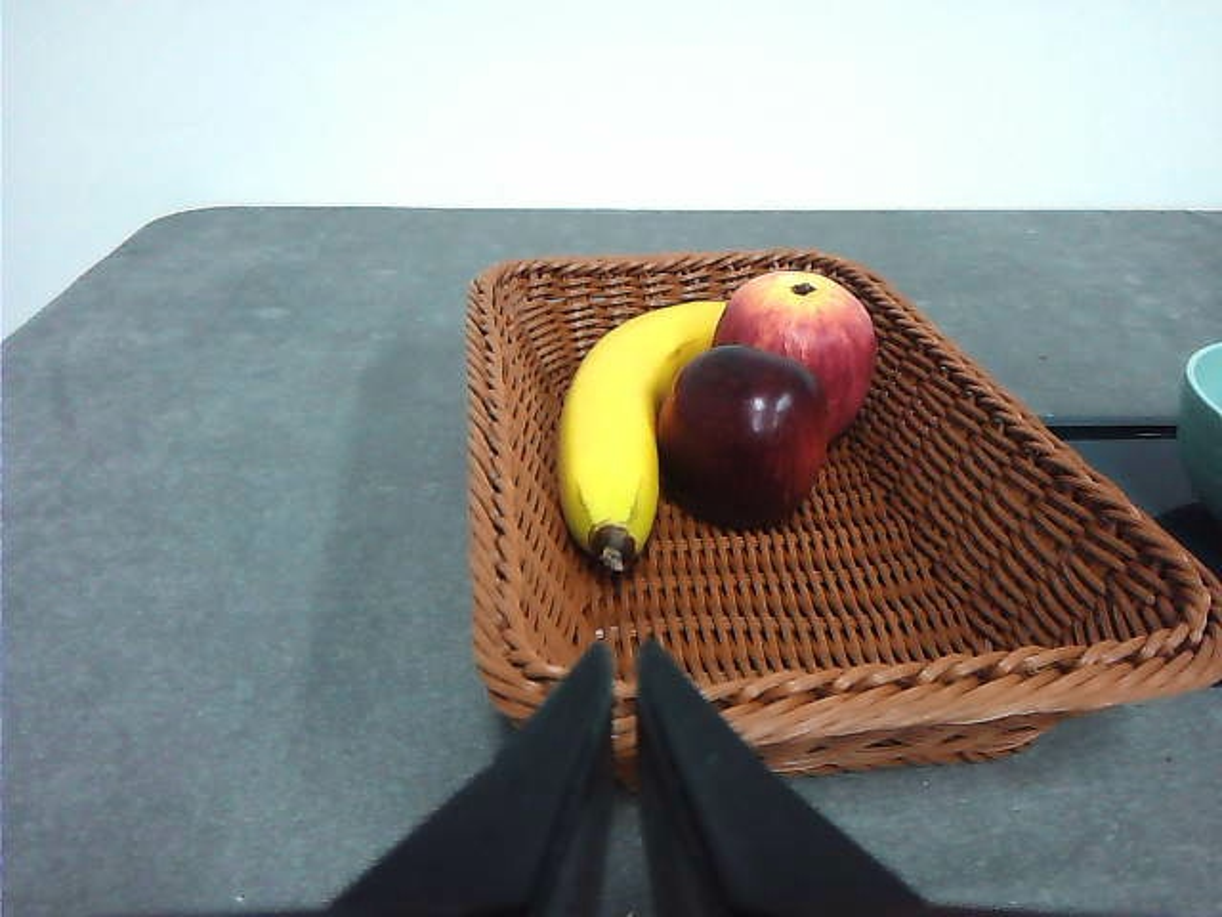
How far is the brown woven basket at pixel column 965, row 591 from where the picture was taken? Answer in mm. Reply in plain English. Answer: The range from the camera to the brown woven basket at pixel column 965, row 591 is 297 millimetres.
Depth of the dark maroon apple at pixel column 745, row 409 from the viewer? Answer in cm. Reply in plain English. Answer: The dark maroon apple at pixel column 745, row 409 sits 30.1 centimetres from the camera.
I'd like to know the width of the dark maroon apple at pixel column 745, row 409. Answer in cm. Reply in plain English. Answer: Width-wise, the dark maroon apple at pixel column 745, row 409 comes in at 6.1 centimetres.
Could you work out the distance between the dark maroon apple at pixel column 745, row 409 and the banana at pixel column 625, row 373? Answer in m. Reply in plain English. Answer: A string stretched from the dark maroon apple at pixel column 745, row 409 to the banana at pixel column 625, row 373 would measure 0.064 metres.
